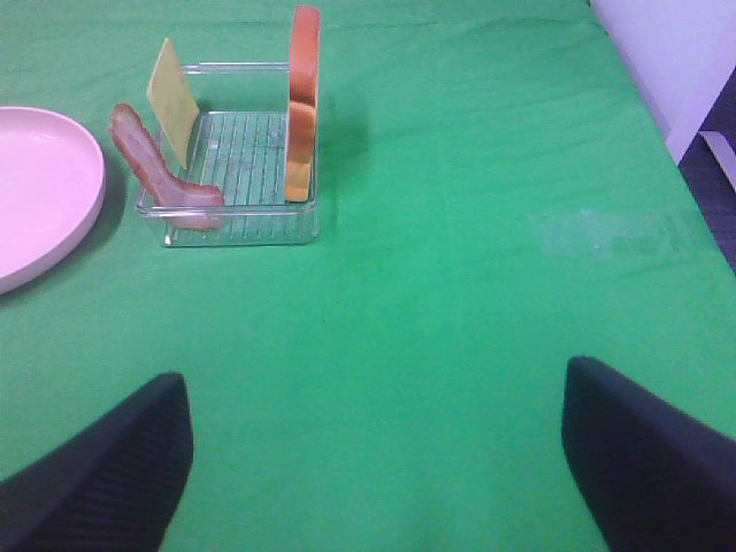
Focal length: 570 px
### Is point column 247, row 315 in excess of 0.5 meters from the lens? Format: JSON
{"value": false}

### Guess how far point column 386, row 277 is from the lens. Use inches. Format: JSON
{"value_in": 17.1}

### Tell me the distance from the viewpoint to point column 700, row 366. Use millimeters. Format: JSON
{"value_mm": 393}

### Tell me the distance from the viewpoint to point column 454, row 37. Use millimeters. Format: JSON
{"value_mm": 645}

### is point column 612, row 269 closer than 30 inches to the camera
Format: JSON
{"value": true}

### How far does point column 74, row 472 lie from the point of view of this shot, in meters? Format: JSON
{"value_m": 0.081}

